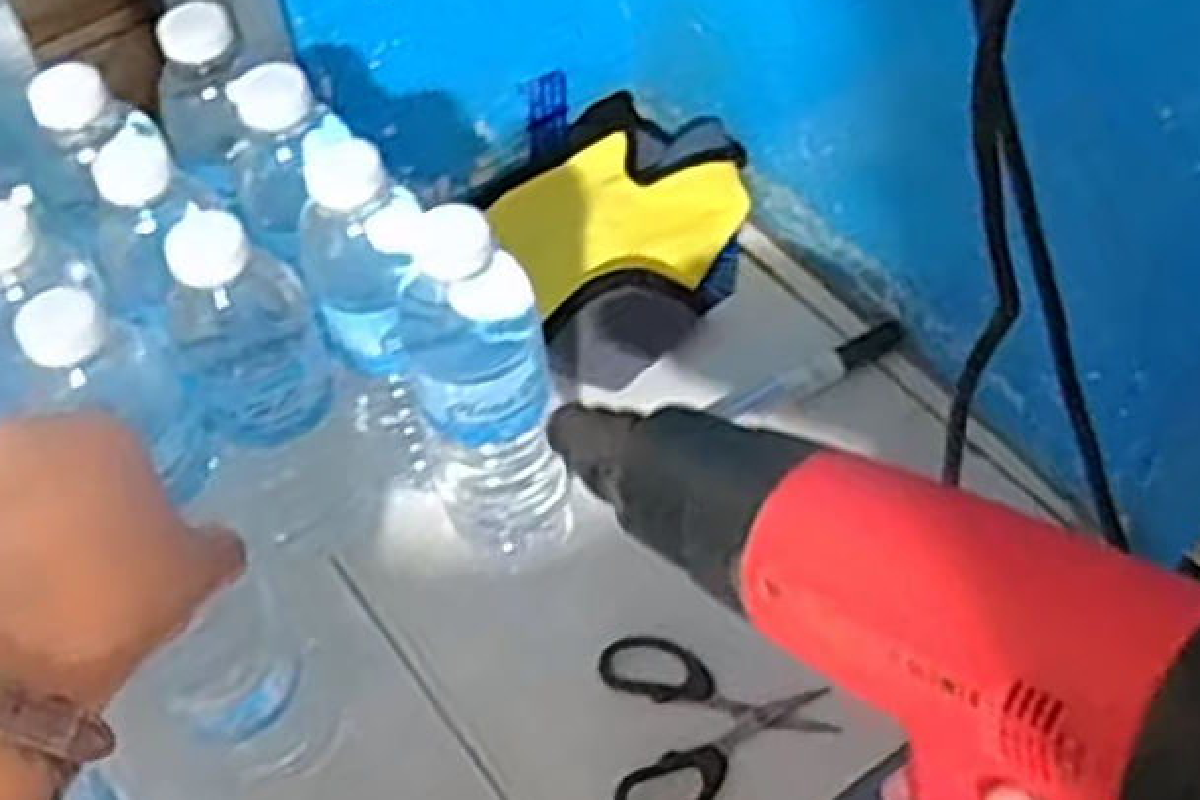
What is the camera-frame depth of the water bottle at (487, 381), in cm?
61.4
